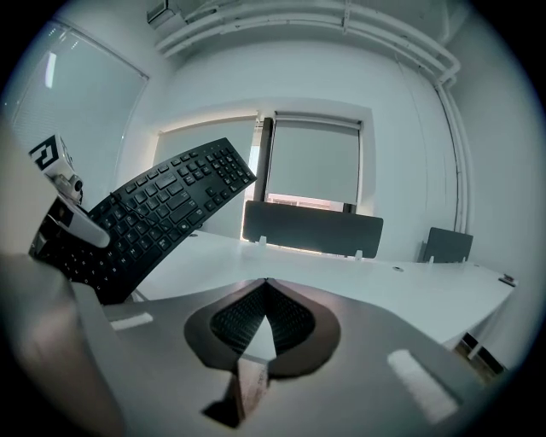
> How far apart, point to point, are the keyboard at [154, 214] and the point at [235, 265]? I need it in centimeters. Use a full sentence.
The keyboard at [154, 214] and the point at [235, 265] are 37.3 cm apart.
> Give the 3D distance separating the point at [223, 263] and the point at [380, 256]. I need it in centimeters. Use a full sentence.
Measured in 3D, the distance from the point at [223, 263] to the point at [380, 256] is 90.0 cm.
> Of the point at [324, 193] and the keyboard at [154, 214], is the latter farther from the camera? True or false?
false
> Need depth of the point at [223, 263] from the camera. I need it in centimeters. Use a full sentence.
In this image, the depth of the point at [223, 263] is roughly 46.5 cm.
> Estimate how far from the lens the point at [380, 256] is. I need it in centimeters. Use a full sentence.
The point at [380, 256] appears at a camera distance of 65.5 cm.
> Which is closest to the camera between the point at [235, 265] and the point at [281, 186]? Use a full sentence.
Looking at the point at [235, 265] and the point at [281, 186], the camera sits closer to the point at [235, 265].
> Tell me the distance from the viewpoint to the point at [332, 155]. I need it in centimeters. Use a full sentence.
The point at [332, 155] sits 85.7 cm from the camera.
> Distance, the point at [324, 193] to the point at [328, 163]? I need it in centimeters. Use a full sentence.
The point at [324, 193] and the point at [328, 163] are 22.6 cm apart.
